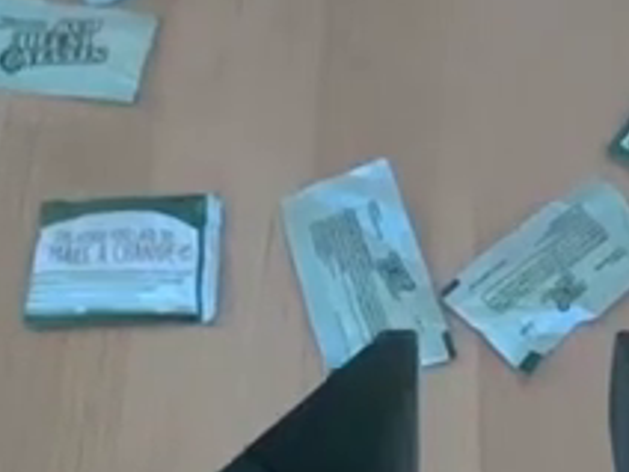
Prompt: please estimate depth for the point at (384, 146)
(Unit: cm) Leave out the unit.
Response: 29.0

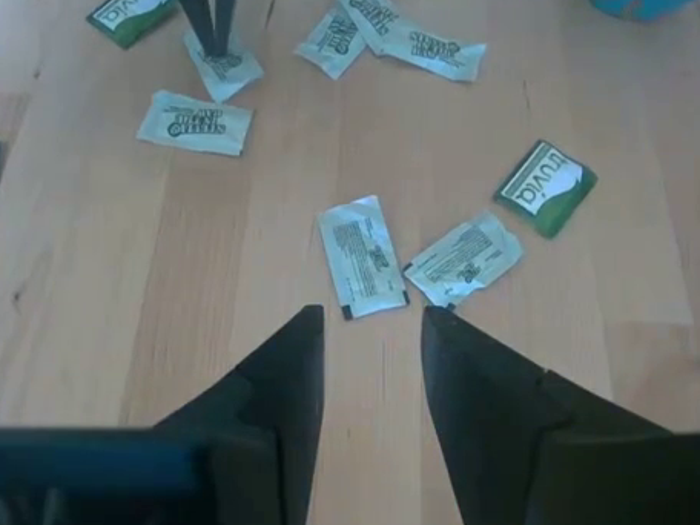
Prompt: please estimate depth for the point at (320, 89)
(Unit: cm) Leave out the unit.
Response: 30.4

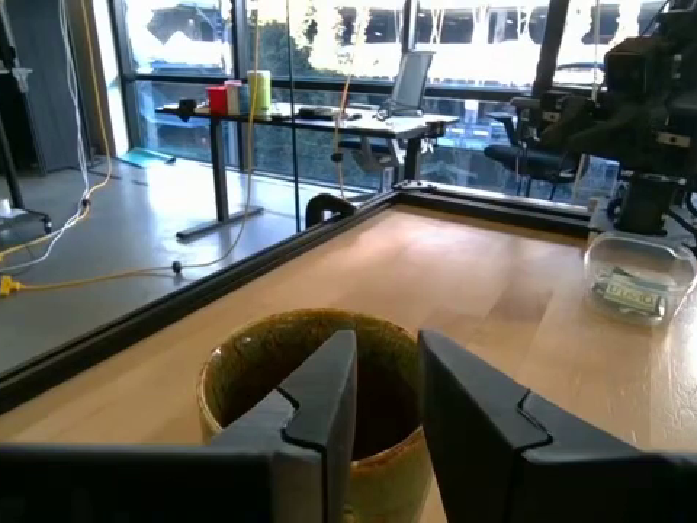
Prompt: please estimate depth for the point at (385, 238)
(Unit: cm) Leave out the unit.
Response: 64.8

